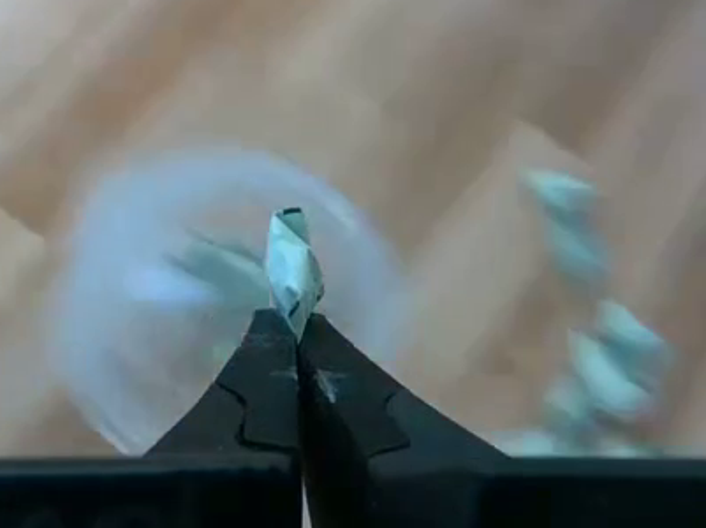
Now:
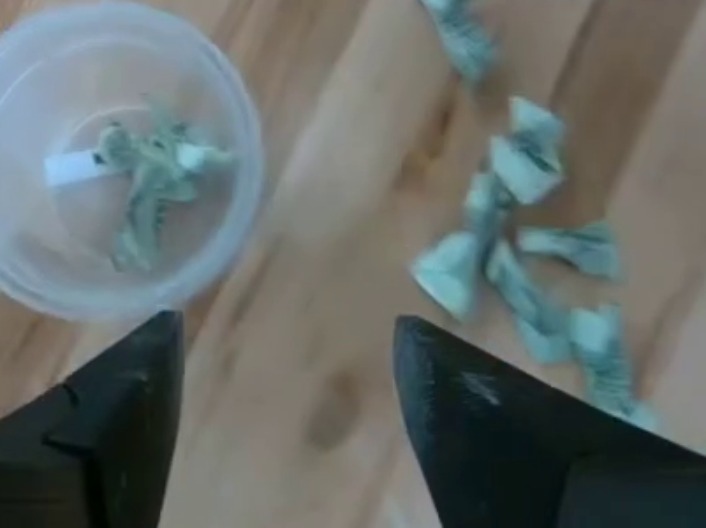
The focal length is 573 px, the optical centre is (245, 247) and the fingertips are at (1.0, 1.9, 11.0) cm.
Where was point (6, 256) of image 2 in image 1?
[90, 365]
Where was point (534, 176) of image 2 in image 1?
[624, 388]
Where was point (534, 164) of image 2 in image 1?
[625, 375]
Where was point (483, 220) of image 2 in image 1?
[572, 429]
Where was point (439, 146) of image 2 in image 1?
[529, 341]
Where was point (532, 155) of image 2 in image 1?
[623, 366]
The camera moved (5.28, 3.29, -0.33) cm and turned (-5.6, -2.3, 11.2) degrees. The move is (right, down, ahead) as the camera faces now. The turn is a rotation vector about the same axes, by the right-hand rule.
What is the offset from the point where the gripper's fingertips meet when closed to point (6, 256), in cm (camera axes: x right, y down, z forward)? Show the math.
Same point in image 1: (90, 365)
Lens distortion: small
Corrected for the turn = (90, 365) rotated by (5.6, 2.3, -11.2) degrees = (136, 332)
Disparity in x = 136 - 6 = 130 px
Pixels from centre = 136 - 245 = -109 px
Depth = (focal length * move right - pixels from centre * move ahead) / disparity = (573 * 5.28 - (-109) * (-0.33)) / 130 = (3025.44 - 35.97) / 130 = 2989.47 / 130 = 23.0 cm
Right of the camera = (x - centre x) * depth / focal length = (6 - 245) * 23.0 / 573 = -9.6 cm
Down from the camera = (y - centre y) * depth / focal length = (256 - 247) * 23.0 / 573 = 0.4 cm
From the fingertips = (right, down, depth) - fingertips = (-9.6, 0.4, 23.0) - (1.0, 1.9, 11.0) = (-10.6, -1.5, 12.0) cm
Would closing now pinch that exact spot? no
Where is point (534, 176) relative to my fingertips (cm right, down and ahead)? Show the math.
Same point in image 1: (624, 388)
Lens distortion: small
Corrected for the turn = (624, 388) rotated by (5.6, 2.3, -11.2) degrees = (668, 254)
Disparity in x = 668 - 534 = 134 px
Pixels from centre = 668 - 245 = 423 px
Depth = (focal length * move right - pixels from centre * move ahead) / disparity = (573 * 5.28 - 423 * (-0.33)) / 134 = (3025.44 - (-139.59)) / 134 = 3165.03 / 134 = 23.6 cm
Right of the camera ≈ 12.0 cm
Down from the camera ≈ -3.0 cm
From the fingertips = (right, down, depth) - fingertips = (12.0, -3.0, 23.6) - (1.0, 1.9, 11.0) = (11.0, -4.9, 12.6) cm
Would closing now pinch that exact spot? no
